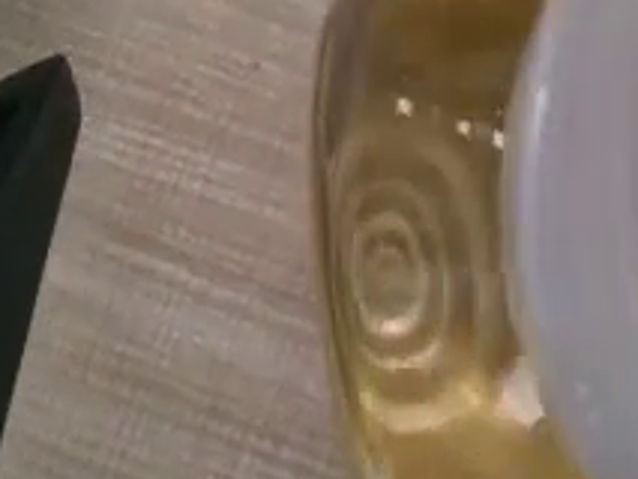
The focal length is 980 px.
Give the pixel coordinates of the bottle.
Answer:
[429,291]

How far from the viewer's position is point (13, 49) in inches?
7.43

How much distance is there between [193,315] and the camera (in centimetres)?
19.0

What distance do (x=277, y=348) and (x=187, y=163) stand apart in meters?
0.039

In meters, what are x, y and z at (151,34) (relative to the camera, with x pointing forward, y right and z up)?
(0.187, -0.032, 0.040)

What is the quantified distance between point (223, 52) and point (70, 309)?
0.187 ft

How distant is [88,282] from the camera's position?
19.1 cm

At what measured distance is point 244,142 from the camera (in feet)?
0.613

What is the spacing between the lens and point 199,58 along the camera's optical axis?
7.35 inches

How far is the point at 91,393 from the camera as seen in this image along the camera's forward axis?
0.630 feet

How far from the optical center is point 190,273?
0.189 meters

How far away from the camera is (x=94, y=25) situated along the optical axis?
0.615ft

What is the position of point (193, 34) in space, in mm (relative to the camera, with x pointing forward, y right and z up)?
(186, -24, 40)

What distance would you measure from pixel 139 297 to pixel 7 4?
0.062 metres
